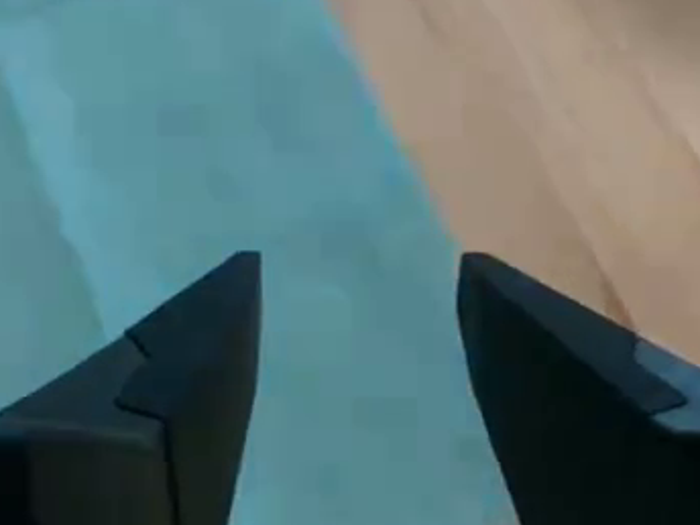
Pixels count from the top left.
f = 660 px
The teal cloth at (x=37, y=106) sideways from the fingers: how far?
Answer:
left: 4.7in
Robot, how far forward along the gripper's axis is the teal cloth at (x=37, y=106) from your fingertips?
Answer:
about 5.8in
